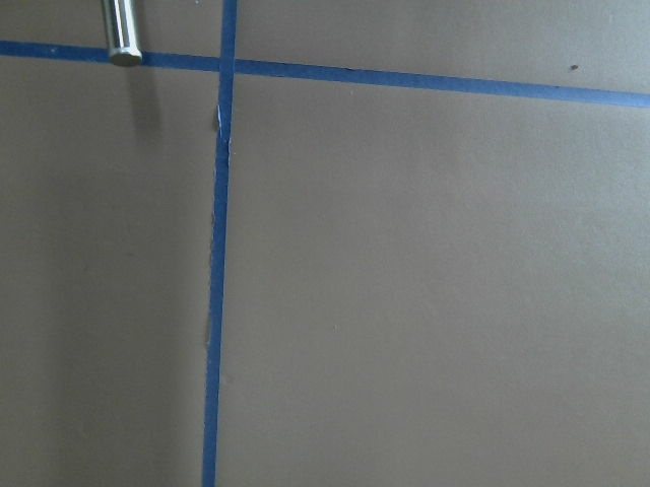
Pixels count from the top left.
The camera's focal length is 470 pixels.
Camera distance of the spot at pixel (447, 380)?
36.5 cm or so.
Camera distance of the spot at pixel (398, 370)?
36.1 cm or so.
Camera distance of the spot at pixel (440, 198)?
35.4 cm or so.
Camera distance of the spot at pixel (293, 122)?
34.0 cm or so.
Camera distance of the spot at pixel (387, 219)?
35.1 cm or so.
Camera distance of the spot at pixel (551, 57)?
35.4 cm or so.
